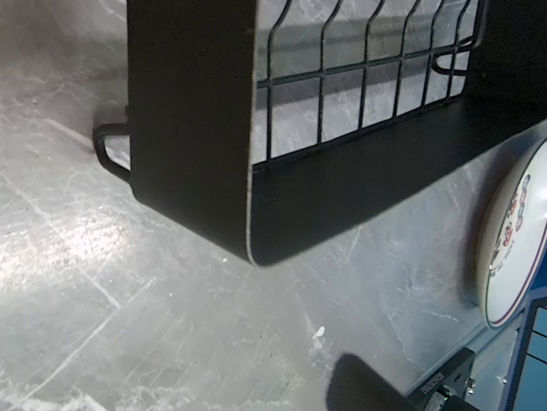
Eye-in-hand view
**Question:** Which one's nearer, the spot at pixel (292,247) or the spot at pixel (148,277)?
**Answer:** The spot at pixel (292,247)

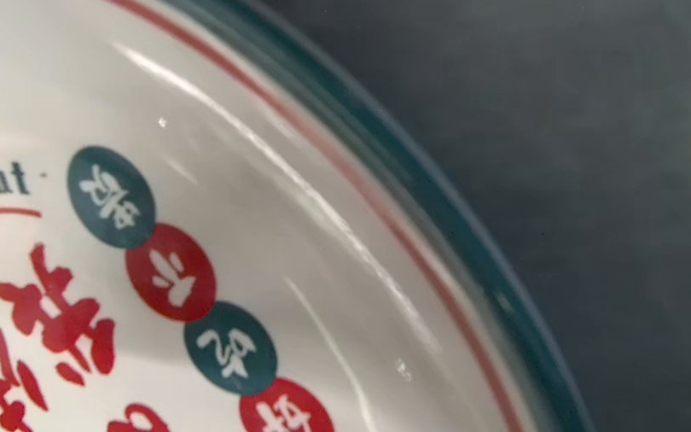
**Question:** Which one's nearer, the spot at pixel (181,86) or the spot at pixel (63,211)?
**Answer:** The spot at pixel (181,86)

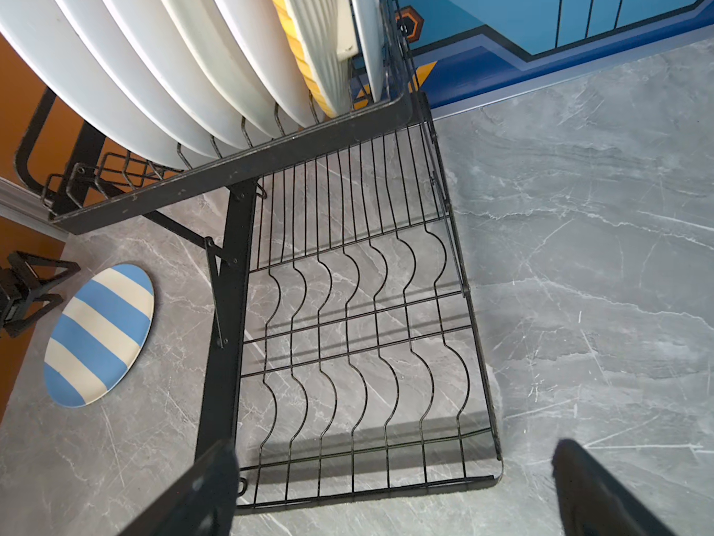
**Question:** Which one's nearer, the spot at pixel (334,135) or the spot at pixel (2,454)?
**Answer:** The spot at pixel (334,135)

